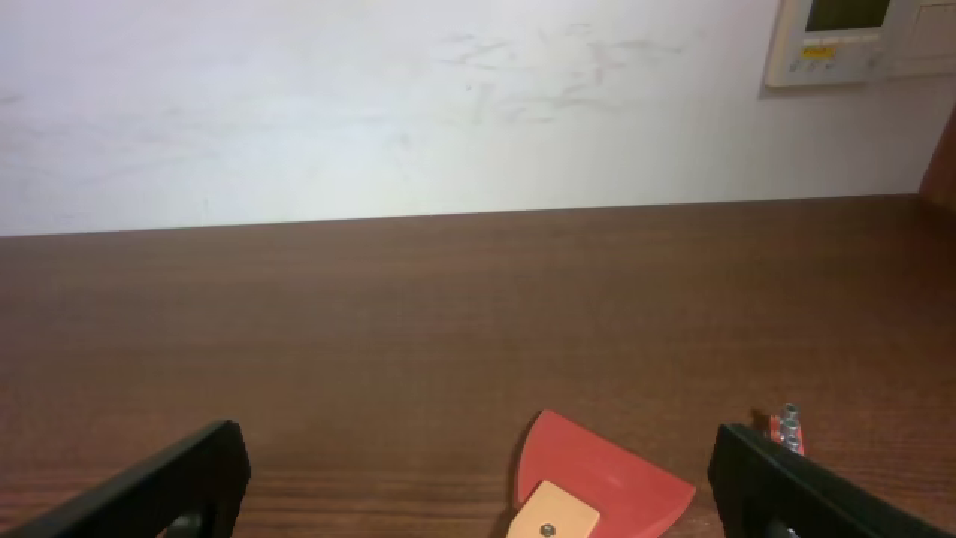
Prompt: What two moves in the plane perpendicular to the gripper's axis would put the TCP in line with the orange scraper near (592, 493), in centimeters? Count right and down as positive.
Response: (6, 15)

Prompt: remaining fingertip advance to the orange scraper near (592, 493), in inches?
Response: 5

